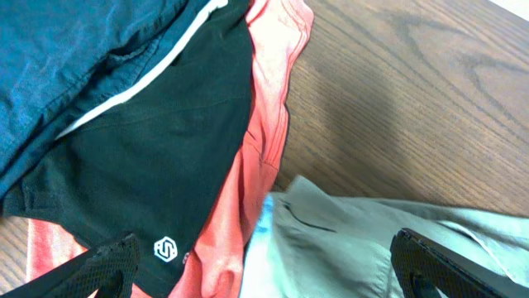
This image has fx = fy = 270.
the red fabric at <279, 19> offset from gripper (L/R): Right by 1.4 centimetres.
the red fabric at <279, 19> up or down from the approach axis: Up.
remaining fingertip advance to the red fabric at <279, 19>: 23.4 centimetres.
